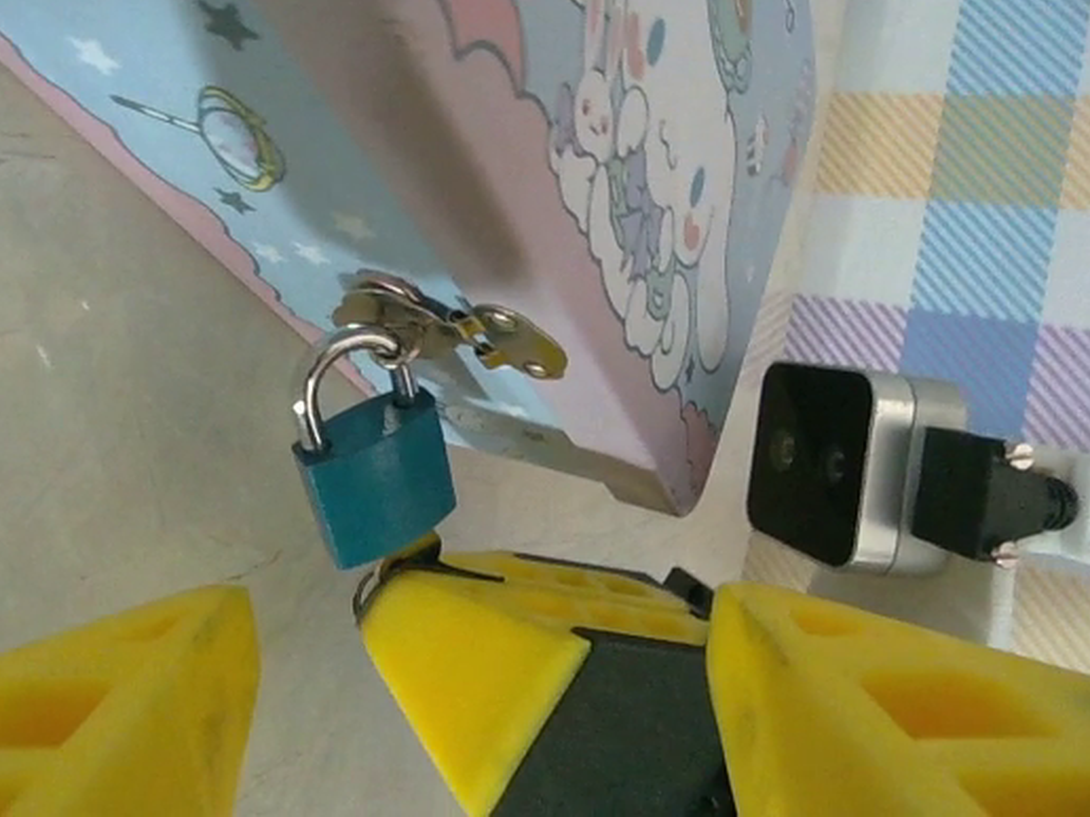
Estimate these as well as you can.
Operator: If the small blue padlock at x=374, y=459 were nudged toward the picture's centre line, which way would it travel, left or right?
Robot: right
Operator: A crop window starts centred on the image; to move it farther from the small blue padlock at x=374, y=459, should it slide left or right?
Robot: right
